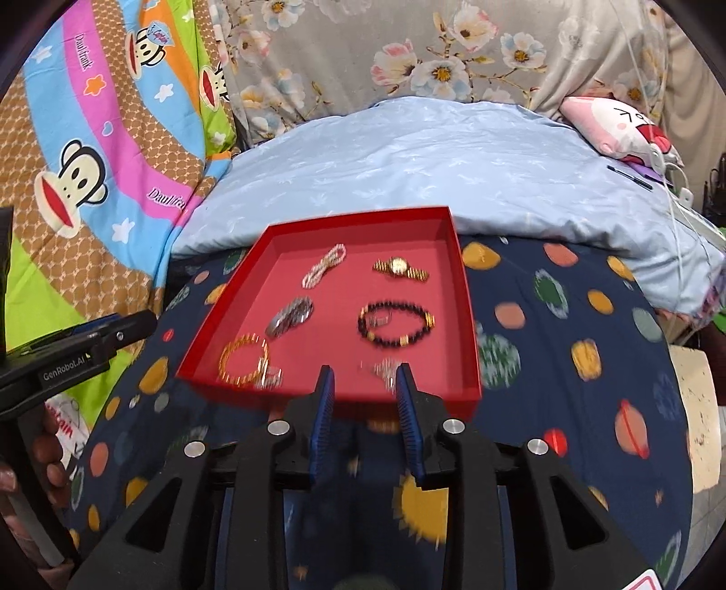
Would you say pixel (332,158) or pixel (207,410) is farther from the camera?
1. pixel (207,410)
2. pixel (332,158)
2.
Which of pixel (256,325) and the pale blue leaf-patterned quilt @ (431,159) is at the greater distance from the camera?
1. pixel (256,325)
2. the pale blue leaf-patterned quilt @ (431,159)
2.
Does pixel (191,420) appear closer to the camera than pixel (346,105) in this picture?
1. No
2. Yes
2.
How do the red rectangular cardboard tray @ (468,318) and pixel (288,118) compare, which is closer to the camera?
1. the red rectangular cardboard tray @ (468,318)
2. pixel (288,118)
1.
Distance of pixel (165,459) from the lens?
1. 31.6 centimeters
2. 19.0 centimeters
2.
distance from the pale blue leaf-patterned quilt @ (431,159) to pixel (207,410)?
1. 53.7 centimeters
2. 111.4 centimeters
1.
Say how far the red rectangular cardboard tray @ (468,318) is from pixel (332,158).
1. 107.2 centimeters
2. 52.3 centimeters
2.
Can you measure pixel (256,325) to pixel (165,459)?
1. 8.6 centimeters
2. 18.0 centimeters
2.
